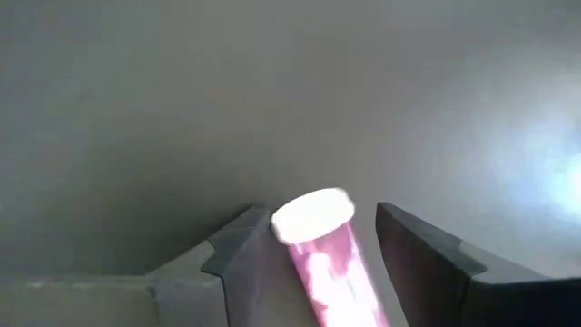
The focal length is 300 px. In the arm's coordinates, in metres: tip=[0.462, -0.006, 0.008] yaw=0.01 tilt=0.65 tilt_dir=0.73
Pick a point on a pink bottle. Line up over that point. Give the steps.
Pink bottle: at (311, 219)
Going straight down, the gripper lands at: (320, 217)
Gap right in the picture ≈ -0.006 m
Gap up in the picture ≈ 0.000 m
Picture right, in the arm's axes = (cos(yaw), sin(yaw)) = (cos(0.01), sin(0.01)) = (1.000, 0.010)
Picture up, in the arm's axes = (-sin(yaw), cos(yaw)) = (-0.010, 1.000)
Move = gap right * picture right + gap up * picture up = -0.006 * (1.000, 0.010) + 0.000 * (-0.010, 1.000) = (-0.006, 0.000) m
Goal = tip + move = (0.462, -0.006) + (-0.006, 0.000) = (0.456, -0.006) m
Distance to move = sqrt((-0.006)^2 + 0.000^2) = 0.006 m
Lined up already (within 0.02 m)? 0.006 < 0.02, so yes
